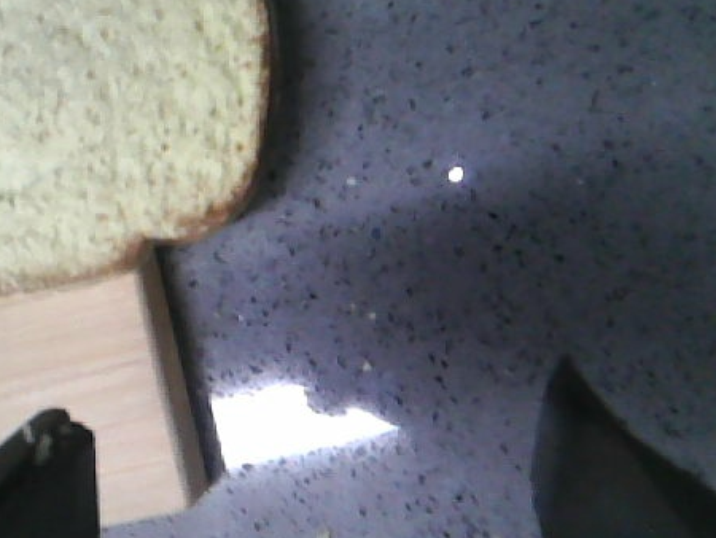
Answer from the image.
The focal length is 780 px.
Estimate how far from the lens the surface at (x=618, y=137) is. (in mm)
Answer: 209 mm
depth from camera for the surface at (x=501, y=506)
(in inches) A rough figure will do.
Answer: 8 in
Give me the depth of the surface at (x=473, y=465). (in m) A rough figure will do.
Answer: 0.21 m
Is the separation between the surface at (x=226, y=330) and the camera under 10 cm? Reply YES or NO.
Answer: NO
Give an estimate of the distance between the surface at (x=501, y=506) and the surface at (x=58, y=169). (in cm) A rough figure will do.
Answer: 14 cm
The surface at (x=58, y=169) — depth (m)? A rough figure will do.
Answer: 0.19 m
